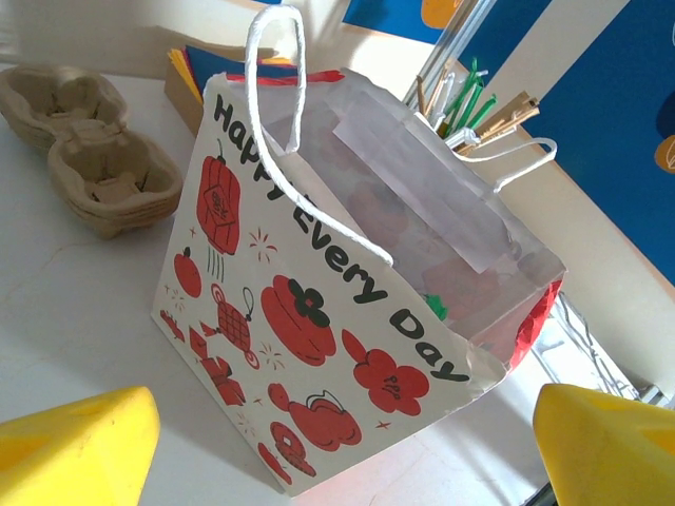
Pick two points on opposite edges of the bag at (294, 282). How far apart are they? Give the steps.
True size ≈ 20.9 cm
Edges: (202, 124), (389, 445)
Size in the image = √((389 - 202)² + (445 - 124)²) = 371 px
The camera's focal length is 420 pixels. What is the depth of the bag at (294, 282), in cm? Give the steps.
Distance = focal length · true size / size in the image = 420 · 20.9 / 371 = 23.7 cm
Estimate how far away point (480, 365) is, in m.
0.17
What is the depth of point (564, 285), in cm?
76.4
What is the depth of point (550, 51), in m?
0.73
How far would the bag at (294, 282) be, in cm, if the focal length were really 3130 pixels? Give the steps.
Distance = focal length · true size / size in the image = 3130 · 20.9 / 371 = 176.3 cm
